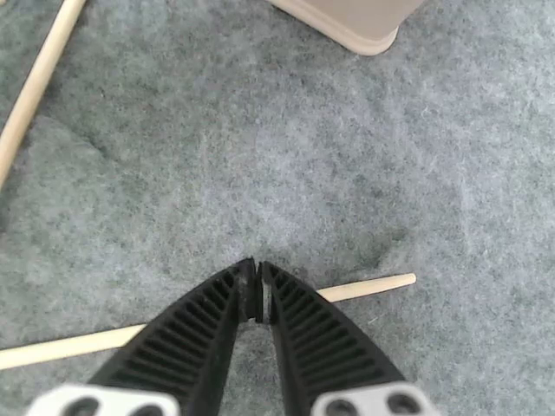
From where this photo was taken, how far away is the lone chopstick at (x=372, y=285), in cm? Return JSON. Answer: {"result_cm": 16.1}
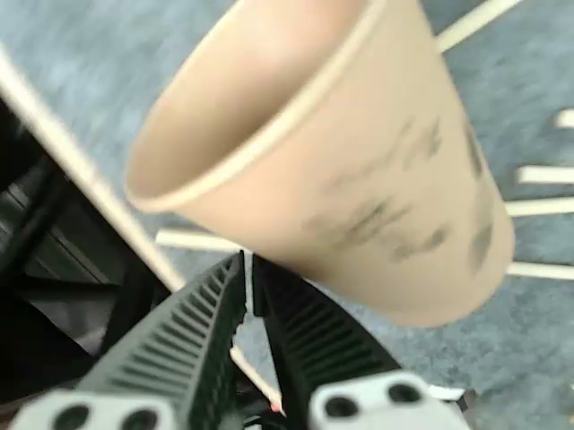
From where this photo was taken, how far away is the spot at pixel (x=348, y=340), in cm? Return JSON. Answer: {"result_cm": 9.1}
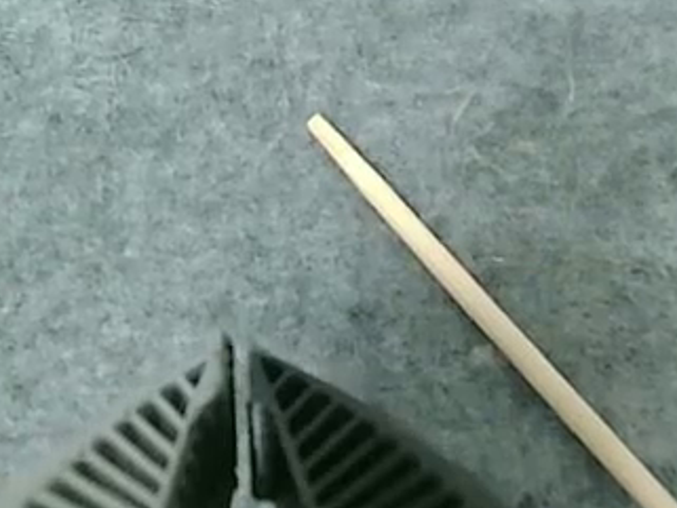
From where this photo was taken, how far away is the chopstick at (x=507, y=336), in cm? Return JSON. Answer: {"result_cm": 18.4}
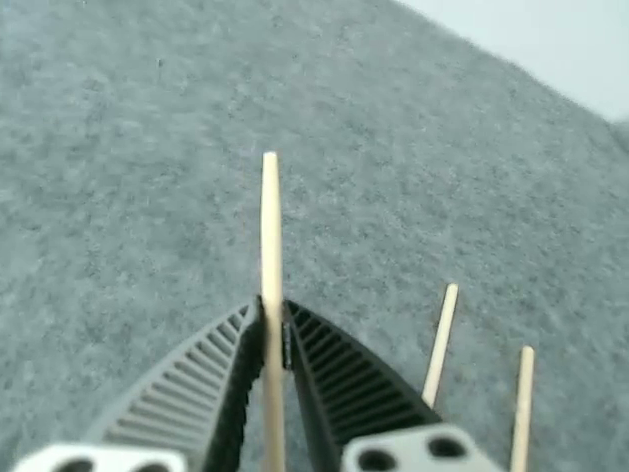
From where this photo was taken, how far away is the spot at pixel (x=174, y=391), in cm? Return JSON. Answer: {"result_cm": 8.9}
